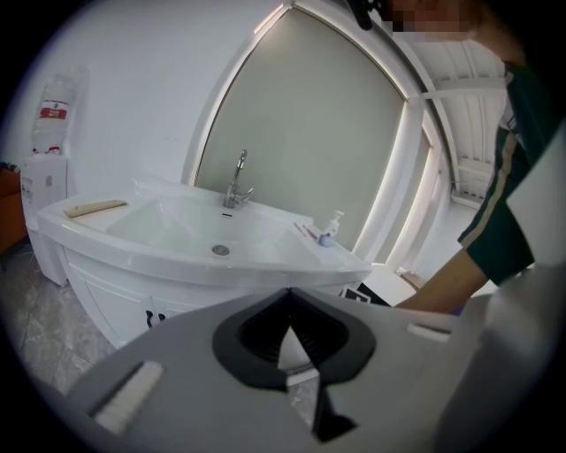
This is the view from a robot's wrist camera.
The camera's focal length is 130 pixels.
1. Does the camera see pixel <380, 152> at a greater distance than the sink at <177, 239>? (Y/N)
Y
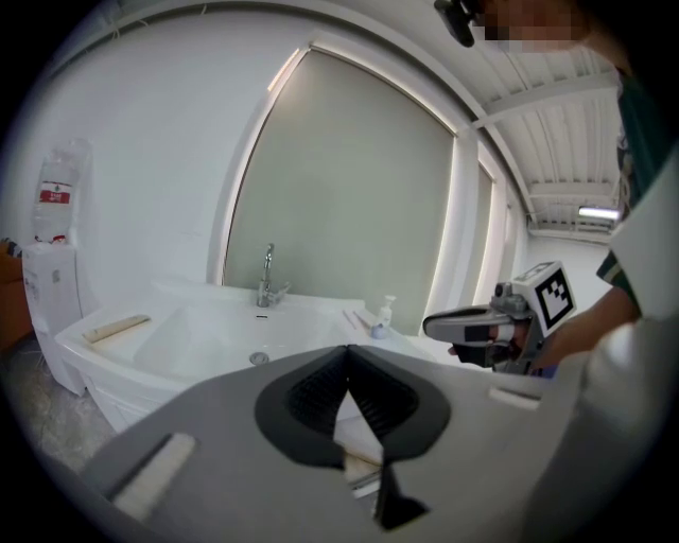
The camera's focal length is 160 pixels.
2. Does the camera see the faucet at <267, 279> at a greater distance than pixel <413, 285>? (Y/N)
N
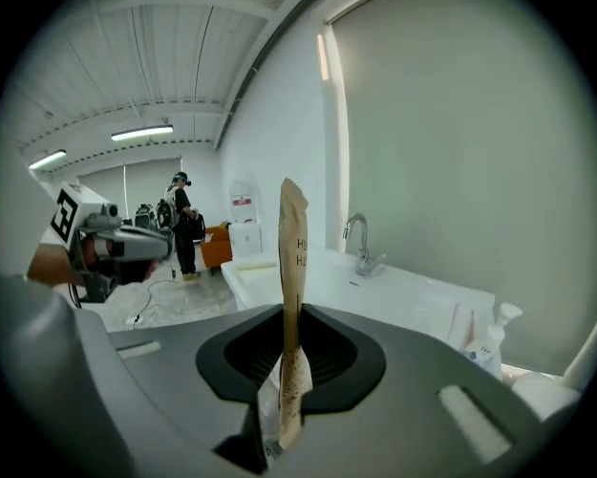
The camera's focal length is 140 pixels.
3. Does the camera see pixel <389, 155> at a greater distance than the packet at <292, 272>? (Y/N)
Y
